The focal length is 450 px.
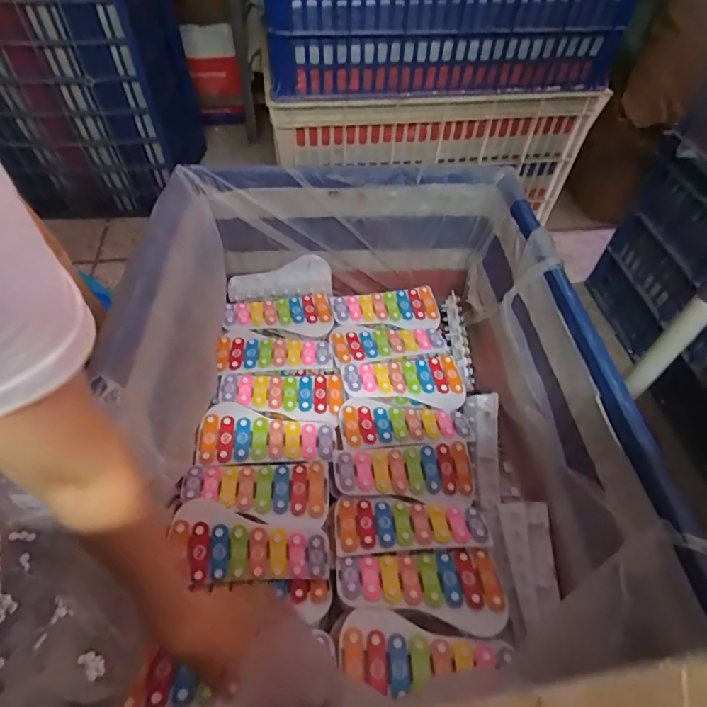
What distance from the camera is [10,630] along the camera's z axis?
354mm

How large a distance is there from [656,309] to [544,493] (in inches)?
25.44

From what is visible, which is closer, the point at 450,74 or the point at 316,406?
the point at 316,406

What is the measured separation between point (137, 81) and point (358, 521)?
1152 millimetres

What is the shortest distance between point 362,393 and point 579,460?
0.376 m

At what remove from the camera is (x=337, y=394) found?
0.855 meters

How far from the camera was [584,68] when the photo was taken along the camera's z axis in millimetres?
967

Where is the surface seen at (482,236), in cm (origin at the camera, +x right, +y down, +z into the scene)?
(26.0, -23.4, 90.1)

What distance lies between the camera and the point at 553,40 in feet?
3.122

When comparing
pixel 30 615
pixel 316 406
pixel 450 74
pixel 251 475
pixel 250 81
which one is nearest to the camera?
pixel 30 615

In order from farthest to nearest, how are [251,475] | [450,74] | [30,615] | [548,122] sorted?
1. [548,122]
2. [450,74]
3. [251,475]
4. [30,615]

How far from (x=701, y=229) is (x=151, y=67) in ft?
4.912

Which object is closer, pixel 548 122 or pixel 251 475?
pixel 251 475

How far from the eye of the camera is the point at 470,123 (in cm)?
106.4

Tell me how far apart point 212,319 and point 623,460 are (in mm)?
612

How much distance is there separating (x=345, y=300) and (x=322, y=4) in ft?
1.866

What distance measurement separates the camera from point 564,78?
39.11 inches

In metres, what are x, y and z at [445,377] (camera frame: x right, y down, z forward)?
(0.178, 0.046, 0.869)

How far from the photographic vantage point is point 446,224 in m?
0.906

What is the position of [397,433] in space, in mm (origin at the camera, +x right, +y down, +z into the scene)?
(76, 140, 778)

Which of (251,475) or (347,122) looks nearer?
(251,475)

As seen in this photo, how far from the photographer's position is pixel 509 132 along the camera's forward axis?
3.582 feet

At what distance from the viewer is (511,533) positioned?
0.698 metres
